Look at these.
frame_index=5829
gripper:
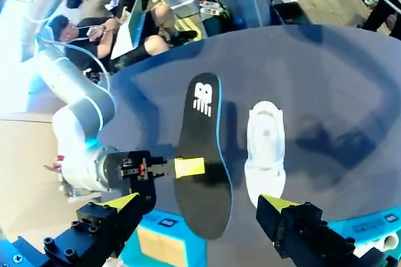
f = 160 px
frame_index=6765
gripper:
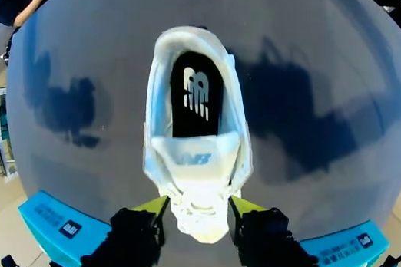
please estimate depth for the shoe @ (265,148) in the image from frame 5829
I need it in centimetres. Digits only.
34.8
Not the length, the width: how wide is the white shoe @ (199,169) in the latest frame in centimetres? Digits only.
9.1
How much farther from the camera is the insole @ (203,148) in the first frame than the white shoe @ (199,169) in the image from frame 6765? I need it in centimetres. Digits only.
9.3
